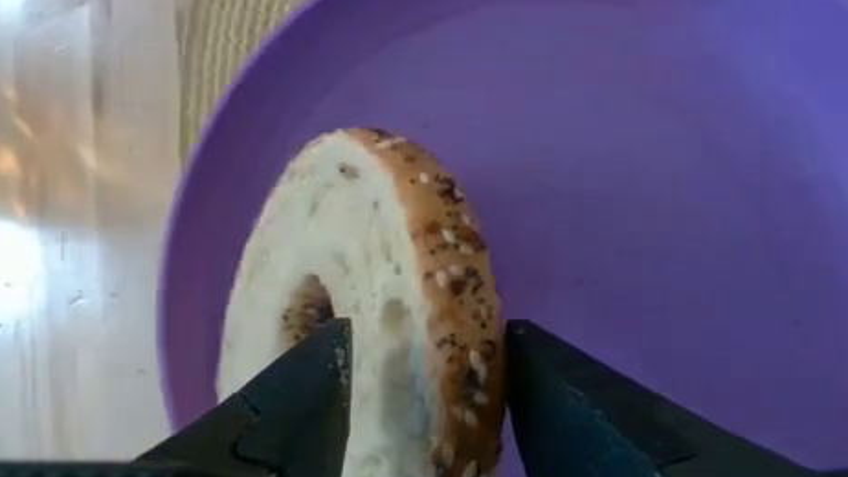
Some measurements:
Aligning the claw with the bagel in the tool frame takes 0.013 metres to the left and 0.017 metres up.
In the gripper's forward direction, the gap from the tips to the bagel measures 0.007 metres.
